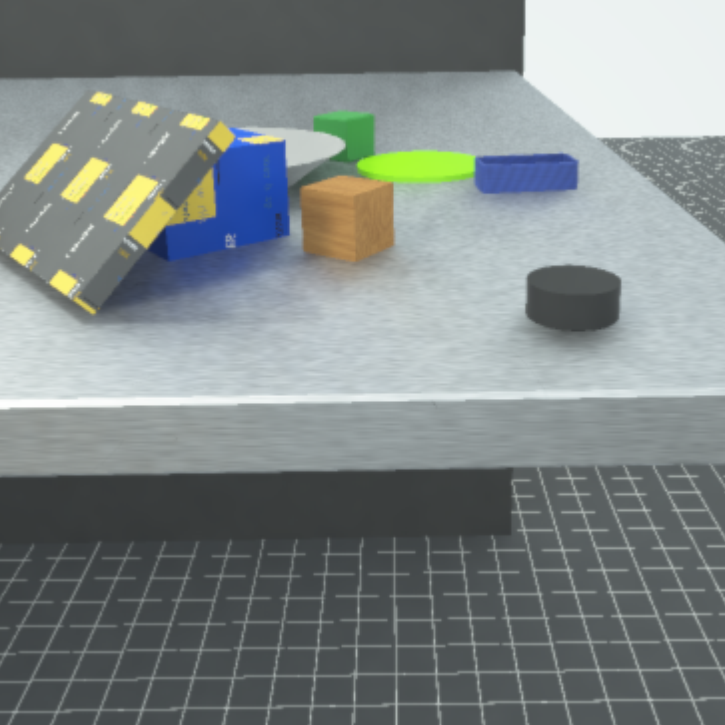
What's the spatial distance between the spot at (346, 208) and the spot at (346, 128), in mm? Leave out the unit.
246
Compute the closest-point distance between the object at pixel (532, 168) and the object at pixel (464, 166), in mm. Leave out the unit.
15
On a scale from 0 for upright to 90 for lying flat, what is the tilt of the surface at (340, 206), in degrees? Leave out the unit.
0
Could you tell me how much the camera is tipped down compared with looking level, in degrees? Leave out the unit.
24
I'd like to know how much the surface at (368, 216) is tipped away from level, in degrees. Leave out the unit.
90
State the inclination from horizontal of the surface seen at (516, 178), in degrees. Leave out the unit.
90
